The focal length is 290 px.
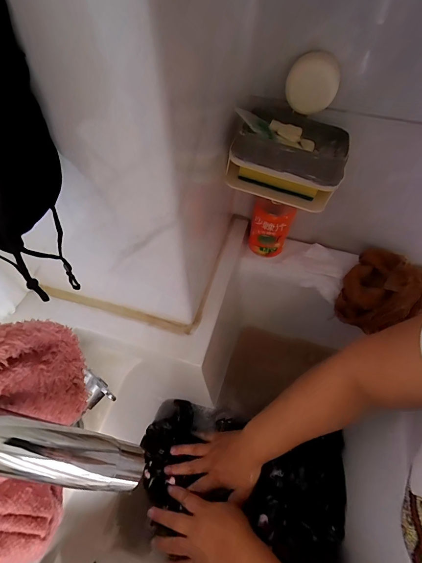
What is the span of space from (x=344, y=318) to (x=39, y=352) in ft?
1.457

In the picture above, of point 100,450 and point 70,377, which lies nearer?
point 100,450

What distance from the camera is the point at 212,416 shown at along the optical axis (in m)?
0.516

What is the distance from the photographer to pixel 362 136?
0.348m

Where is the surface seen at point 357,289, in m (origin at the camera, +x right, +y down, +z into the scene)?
(0.228, 0.013, 0.457)

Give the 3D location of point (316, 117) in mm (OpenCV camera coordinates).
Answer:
(118, -184, 329)

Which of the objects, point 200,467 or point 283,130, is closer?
point 283,130

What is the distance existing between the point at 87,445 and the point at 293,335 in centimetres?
52.1

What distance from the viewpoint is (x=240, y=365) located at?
0.597 metres

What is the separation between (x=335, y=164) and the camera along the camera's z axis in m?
0.299

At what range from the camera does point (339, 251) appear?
0.508m

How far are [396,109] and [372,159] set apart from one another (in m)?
0.062

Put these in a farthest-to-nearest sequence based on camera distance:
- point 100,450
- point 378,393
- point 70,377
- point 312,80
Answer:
point 378,393 > point 312,80 > point 70,377 > point 100,450

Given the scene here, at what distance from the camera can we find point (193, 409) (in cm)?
52.7

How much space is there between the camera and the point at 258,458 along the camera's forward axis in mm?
434

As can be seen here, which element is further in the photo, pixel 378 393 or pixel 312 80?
pixel 378 393

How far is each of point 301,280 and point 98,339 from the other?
0.332 m

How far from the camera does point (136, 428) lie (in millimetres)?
492

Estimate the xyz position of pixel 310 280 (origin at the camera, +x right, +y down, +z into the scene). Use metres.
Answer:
(0.164, -0.001, 0.484)

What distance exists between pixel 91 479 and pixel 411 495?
27.4cm

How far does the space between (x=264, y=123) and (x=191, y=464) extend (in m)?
0.506

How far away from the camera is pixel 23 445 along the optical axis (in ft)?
0.389

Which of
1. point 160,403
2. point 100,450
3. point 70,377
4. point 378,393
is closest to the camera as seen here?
point 100,450
